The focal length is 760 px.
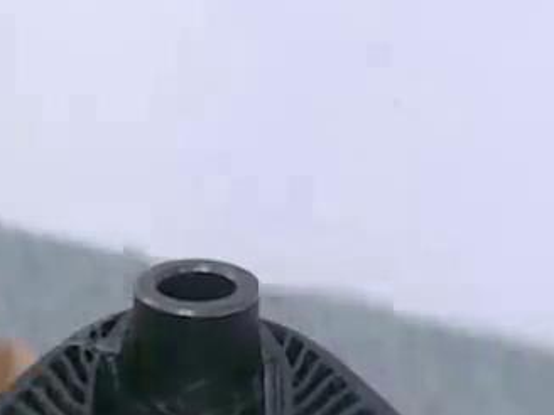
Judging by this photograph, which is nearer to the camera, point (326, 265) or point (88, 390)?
point (88, 390)

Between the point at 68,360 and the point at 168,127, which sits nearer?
the point at 68,360

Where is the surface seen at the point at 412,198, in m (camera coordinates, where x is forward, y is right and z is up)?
(0.411, 0.073, 0.005)

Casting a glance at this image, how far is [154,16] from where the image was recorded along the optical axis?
0.36 meters

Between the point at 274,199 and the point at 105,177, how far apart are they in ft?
0.30

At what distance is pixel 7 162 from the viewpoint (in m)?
0.39

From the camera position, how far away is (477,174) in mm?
407

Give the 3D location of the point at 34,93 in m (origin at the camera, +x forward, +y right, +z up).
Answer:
(0.377, -0.122, 0.057)

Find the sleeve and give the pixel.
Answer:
(195,307)

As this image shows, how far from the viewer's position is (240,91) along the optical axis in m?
0.38

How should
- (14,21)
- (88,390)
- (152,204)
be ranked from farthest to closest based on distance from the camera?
(152,204) > (14,21) > (88,390)

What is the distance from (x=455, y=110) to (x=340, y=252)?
0.10 m

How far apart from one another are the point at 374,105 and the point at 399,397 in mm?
143

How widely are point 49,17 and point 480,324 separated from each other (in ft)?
0.94

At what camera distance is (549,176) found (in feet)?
1.34

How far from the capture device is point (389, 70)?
15.00 inches

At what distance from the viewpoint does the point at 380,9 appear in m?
0.37

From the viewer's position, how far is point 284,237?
1.372 feet
